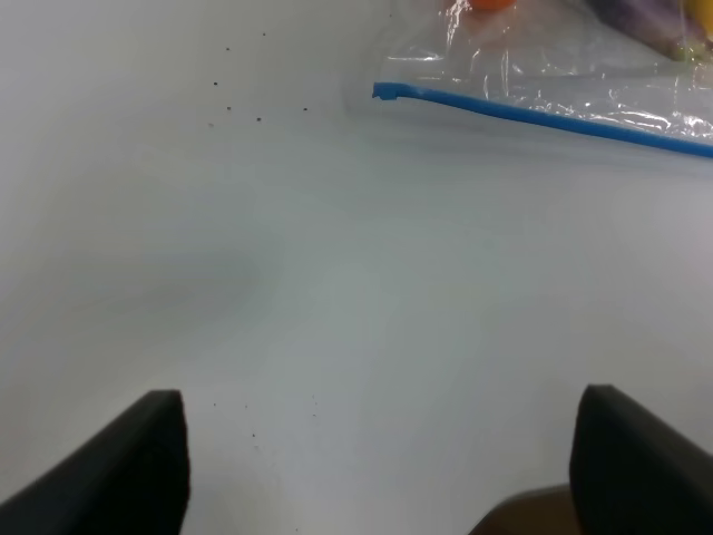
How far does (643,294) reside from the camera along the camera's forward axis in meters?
0.35

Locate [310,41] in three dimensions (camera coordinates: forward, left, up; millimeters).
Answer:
(358, 24, 117)

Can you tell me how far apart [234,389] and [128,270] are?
3.04 inches

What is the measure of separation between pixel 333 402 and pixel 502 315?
95mm

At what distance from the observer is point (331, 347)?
33.1cm

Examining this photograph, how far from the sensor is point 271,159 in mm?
345

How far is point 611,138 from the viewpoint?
0.36m

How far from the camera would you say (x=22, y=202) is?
1.085 feet

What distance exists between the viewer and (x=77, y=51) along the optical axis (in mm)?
348

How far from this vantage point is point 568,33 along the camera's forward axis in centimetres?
37.2

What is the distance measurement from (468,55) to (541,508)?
0.762 ft

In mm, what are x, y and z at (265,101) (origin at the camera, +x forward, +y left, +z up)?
(350, 46, 83)

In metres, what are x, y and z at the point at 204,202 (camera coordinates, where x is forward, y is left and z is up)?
(0.338, 0.075, 0.031)

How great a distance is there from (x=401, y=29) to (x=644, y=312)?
19.4 cm

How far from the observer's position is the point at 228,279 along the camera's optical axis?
332 millimetres

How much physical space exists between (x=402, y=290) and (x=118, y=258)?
139mm

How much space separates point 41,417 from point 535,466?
9.13 inches

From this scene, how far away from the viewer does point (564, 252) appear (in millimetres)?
350
